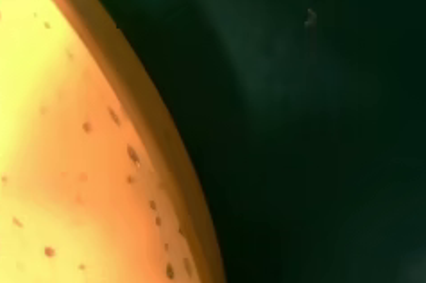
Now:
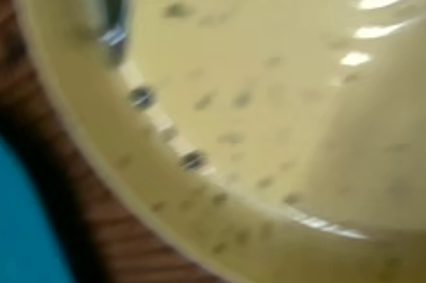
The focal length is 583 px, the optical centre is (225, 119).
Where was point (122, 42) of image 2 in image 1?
out of view
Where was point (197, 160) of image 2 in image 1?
out of view
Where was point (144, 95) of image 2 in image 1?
out of view
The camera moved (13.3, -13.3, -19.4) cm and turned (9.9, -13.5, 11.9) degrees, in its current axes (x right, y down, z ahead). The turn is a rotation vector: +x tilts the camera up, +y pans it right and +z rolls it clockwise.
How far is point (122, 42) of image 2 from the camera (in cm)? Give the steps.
Same point in image 1: out of view, so can't triangulate
Depth ≈ 16.9 cm
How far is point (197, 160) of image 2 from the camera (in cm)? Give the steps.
Same point in image 1: out of view, so can't triangulate
Depth ≈ 17.2 cm
